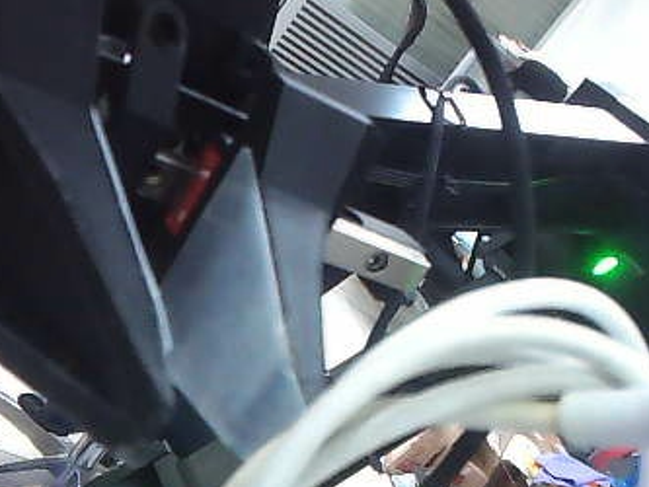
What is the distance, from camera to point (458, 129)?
32.6 cm

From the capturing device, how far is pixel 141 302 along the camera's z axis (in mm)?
132

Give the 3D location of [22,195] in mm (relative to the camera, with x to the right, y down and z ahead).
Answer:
(-49, -8, 141)

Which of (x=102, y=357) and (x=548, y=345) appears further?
(x=102, y=357)

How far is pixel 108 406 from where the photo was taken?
0.137 m

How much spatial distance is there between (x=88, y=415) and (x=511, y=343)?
2.96 inches

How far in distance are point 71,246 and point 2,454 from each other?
1.681 meters

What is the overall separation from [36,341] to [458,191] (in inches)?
8.40

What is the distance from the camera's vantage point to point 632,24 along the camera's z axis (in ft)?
16.915

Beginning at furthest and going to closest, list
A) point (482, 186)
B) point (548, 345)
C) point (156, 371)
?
point (482, 186) → point (156, 371) → point (548, 345)

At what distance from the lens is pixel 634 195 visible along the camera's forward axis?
38.8 centimetres

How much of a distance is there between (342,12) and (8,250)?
486.1 cm

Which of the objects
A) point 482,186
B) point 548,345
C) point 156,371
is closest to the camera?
point 548,345

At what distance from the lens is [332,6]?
4.823m

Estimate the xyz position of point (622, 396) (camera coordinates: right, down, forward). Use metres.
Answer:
(0.032, 0.016, 0.095)

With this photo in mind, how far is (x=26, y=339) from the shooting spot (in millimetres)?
142

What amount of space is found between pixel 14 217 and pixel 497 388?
8.7 cm

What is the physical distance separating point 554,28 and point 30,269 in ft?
19.208

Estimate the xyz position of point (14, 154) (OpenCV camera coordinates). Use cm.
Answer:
(-4.9, -1.4, 13.9)

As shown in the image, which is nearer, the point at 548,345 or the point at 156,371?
the point at 548,345

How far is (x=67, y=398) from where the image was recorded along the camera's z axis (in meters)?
0.141

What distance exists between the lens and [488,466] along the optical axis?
264.8cm
